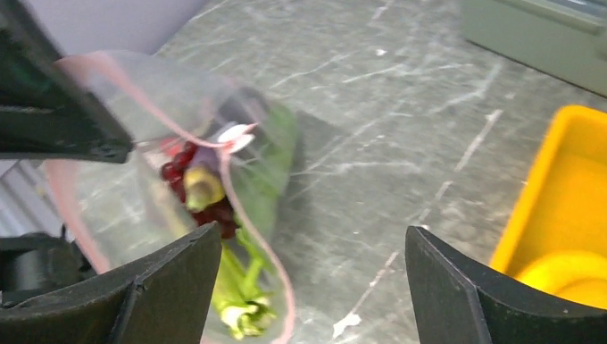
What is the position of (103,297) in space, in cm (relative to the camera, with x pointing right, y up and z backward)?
(-4.0, -2.5, -7.9)

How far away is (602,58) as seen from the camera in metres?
0.384

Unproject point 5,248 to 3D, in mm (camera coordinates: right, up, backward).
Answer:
(-261, -68, -353)

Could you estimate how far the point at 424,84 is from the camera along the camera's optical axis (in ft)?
1.639

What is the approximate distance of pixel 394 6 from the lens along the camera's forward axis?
57.1 cm

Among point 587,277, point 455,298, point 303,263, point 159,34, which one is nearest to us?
point 455,298

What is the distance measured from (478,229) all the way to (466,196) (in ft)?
0.129

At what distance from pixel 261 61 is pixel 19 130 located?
0.439m

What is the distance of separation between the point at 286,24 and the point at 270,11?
0.154 ft

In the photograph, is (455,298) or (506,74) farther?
(506,74)

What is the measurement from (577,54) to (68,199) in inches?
18.99

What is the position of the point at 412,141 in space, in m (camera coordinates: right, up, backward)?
(0.134, 0.037, -0.468)

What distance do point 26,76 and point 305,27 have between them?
47.8cm

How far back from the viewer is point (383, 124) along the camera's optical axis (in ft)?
1.604

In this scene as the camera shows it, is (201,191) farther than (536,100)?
No

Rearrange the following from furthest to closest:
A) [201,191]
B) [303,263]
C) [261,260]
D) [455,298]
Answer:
1. [303,263]
2. [201,191]
3. [261,260]
4. [455,298]

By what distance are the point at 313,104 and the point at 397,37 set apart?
0.154 meters

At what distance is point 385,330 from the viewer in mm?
383

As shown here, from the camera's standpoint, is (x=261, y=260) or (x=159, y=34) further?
(x=159, y=34)

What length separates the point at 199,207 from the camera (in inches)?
10.91

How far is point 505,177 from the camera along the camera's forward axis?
0.419 metres

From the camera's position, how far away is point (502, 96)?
0.465 m

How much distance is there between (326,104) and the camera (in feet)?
1.719
